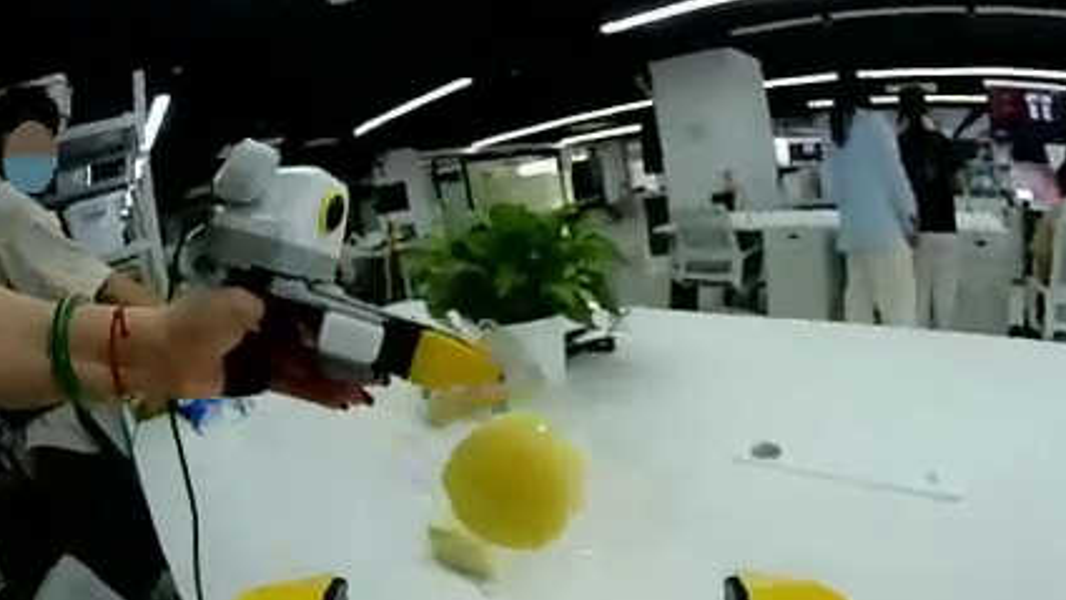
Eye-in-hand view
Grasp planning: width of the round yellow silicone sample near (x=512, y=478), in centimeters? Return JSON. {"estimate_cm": 7.5}
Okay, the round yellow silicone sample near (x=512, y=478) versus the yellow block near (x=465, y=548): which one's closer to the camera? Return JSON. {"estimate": "round yellow silicone sample"}
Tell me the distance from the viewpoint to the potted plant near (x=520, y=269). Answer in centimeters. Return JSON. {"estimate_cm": 81.6}
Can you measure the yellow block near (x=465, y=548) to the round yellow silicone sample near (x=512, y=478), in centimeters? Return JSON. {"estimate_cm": 23.2}
